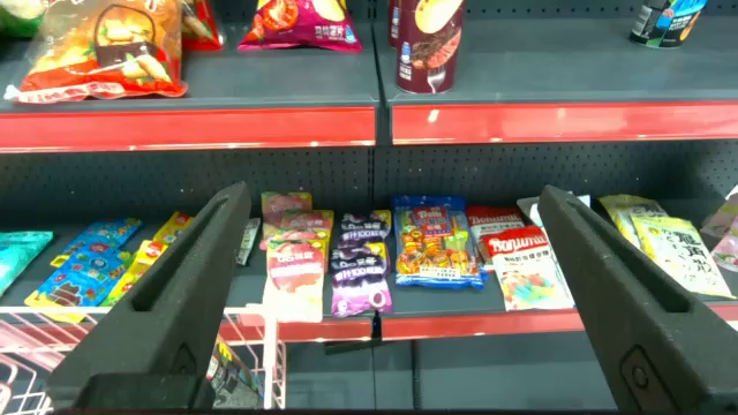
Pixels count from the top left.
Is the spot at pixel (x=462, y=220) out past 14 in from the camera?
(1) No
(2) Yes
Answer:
(2)
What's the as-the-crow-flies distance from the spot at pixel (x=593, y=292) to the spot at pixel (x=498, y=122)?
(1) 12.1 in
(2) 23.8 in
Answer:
(1)
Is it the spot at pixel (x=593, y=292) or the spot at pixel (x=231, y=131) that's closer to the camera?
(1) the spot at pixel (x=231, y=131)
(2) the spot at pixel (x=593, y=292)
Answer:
(2)
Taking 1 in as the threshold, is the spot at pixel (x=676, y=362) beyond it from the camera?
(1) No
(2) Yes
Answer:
(2)
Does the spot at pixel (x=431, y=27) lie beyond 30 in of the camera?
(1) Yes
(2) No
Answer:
(2)
